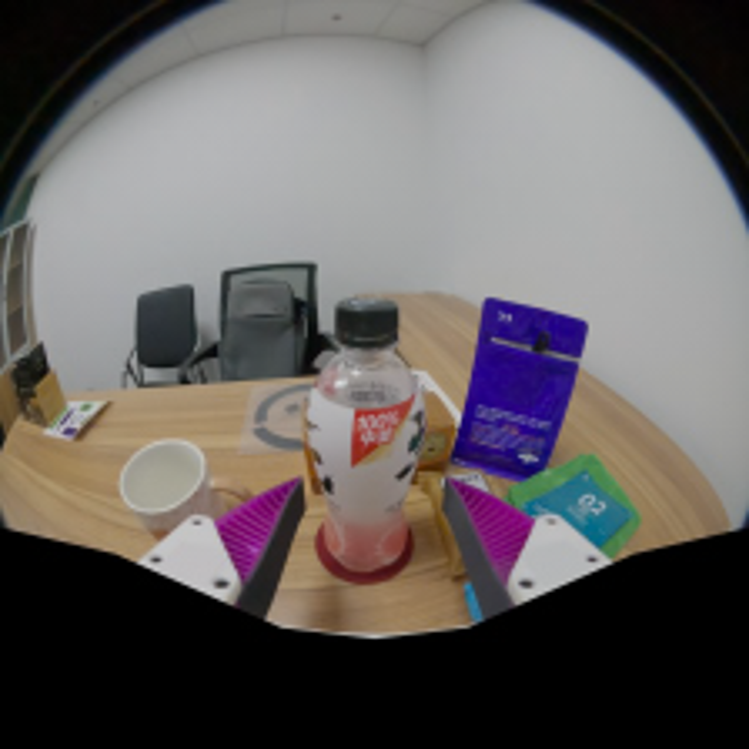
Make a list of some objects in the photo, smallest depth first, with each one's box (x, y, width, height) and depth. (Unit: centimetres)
1. plastic drink bottle: [308, 298, 117, 274], 13.2 cm
2. red round coaster: [314, 525, 101, 60], 20.8 cm
3. white mug: [120, 438, 131, 100], 21.0 cm
4. green packet: [508, 455, 134, 103], 23.4 cm
5. purple pouch bag: [451, 298, 137, 184], 27.8 cm
6. small cardboard box: [418, 391, 40, 80], 29.1 cm
7. black chair: [181, 264, 153, 117], 100.9 cm
8. black chair: [120, 284, 81, 104], 113.0 cm
9. gray office chair: [221, 261, 113, 113], 113.7 cm

